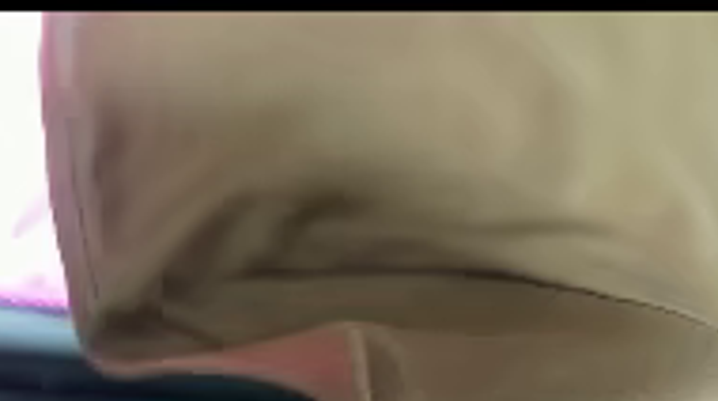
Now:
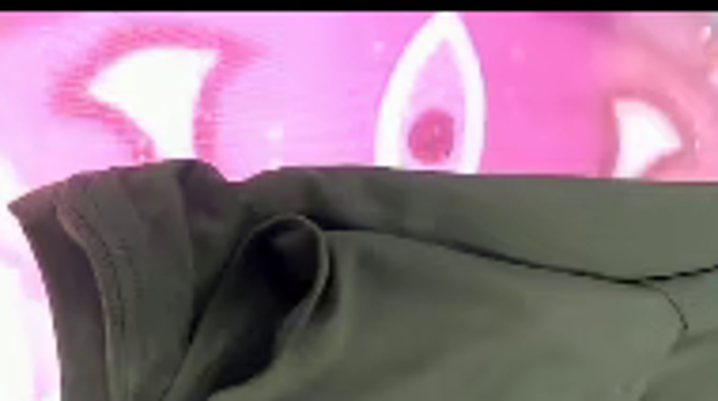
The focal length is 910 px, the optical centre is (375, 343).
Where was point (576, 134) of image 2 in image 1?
out of view
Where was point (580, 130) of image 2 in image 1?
out of view
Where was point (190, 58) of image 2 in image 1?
out of view
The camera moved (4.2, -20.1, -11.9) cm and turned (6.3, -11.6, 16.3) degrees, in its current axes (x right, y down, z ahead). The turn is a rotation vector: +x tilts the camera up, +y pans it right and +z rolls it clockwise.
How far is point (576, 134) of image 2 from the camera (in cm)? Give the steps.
In image 1: out of view, so can't triangulate
Depth ≈ 34.9 cm
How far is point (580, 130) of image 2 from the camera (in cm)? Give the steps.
In image 1: out of view, so can't triangulate
Depth ≈ 35.0 cm
